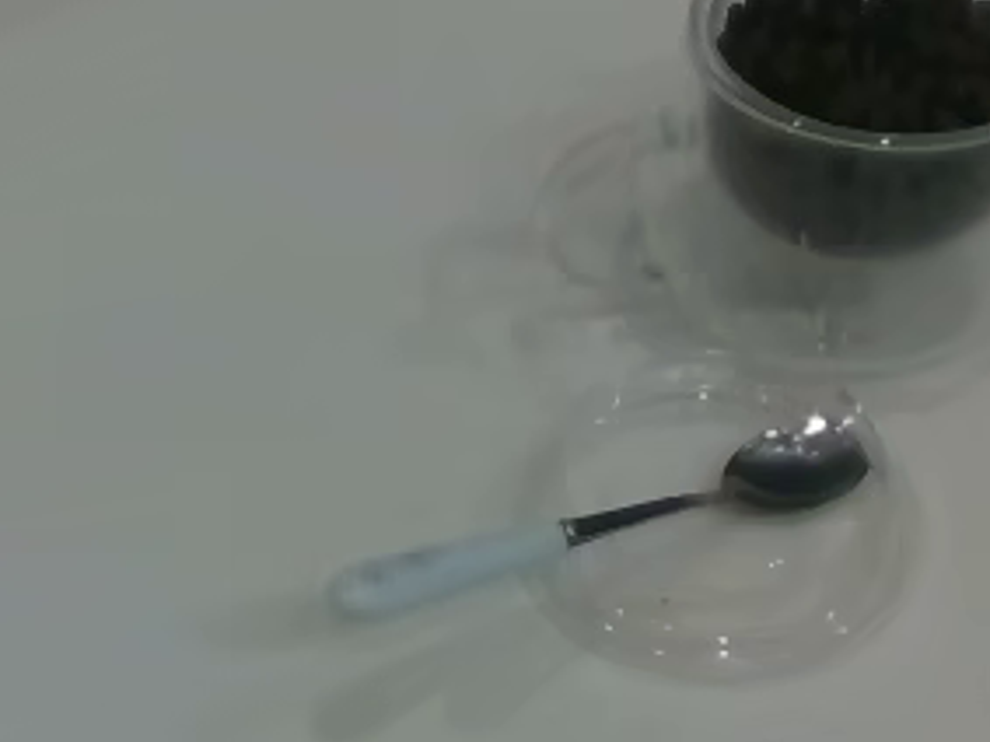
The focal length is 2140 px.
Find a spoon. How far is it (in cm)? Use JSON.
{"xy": [799, 467], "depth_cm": 49.9}
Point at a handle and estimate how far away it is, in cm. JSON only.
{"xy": [379, 589], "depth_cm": 49.0}
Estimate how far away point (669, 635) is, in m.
0.476
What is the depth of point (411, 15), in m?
0.626
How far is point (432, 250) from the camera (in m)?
0.562
